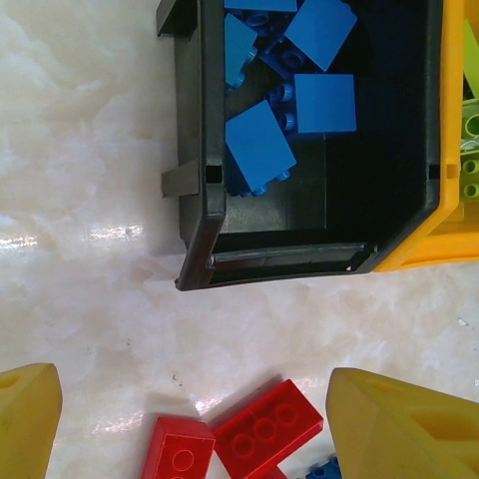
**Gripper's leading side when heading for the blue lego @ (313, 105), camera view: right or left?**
right

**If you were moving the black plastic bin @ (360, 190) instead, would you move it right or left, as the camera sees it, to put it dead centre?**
left

